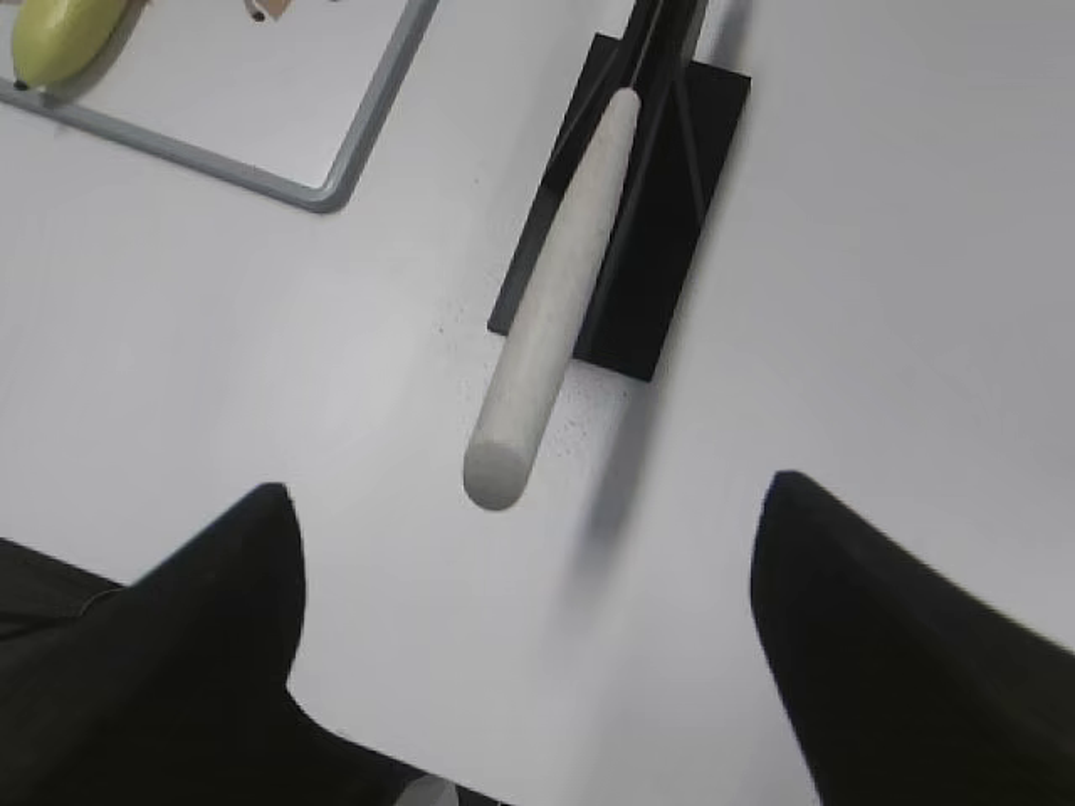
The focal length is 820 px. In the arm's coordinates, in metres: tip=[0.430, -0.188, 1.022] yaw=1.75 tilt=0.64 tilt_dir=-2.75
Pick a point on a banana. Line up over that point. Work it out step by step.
Banana: at (57, 37)
Where the gripper would land: (608, 537)
Gap right in the image ≈ -0.241 m
Gap up in the image ≈ 0.226 m
Image right, in the arm's axes = (cos(yaw), sin(yaw)) = (cos(1.75), sin(1.75)) = (-0.178, 0.984)
Image up, in the arm's axes = (-sin(yaw), cos(yaw)) = (-0.984, -0.178)
Move = gap right · image right + gap up · image up = -0.241 · (-0.178, 0.984) + 0.226 · (-0.984, -0.178) = (-0.179, -0.277) m
Goal = tip + move = (0.430, -0.188) + (-0.179, -0.277) = (0.251, -0.465) m
Distance to move = √((-0.179)² + (-0.277)²) = 0.330 m
Lined up to begin with (within 0.02 m)? 0.330 ≥ 0.02, so no
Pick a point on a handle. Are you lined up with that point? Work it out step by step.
Handle: at (528, 378)
Where the gripper would land: (608, 537)
Gap right in the image ≈ -0.013 m
Gap up in the image ≈ 0.042 m
Image right, in the arm's axes = (cos(yaw), sin(yaw)) = (cos(1.75), sin(1.75)) = (-0.178, 0.984)
Image up, in the arm's axes = (-sin(yaw), cos(yaw)) = (-0.984, -0.178)
Move = gap right · image right + gap up · image up = -0.013 · (-0.178, 0.984) + 0.042 · (-0.984, -0.178) = (-0.039, -0.020) m
Goal = tip + move = (0.430, -0.188) + (-0.039, -0.020) = (0.391, -0.208) m
Distance to move = √((-0.039)² + (-0.020)²) = 0.044 m
Lined up (within 0.02 m)? 0.044 ≥ 0.02, so no
